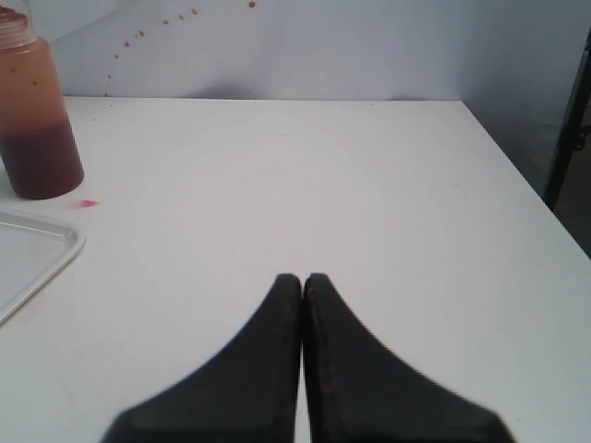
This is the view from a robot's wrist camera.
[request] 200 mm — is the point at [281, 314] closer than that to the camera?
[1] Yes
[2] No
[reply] 1
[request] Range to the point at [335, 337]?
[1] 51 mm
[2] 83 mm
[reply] 2
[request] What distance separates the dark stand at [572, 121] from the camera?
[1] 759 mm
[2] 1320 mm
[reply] 1
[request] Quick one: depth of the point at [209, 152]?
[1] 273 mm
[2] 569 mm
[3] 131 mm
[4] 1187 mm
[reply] 2
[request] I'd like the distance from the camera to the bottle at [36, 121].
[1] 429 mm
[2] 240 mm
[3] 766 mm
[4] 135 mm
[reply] 1
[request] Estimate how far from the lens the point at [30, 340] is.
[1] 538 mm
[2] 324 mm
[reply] 2
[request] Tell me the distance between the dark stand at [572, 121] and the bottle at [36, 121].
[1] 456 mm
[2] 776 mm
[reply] 2
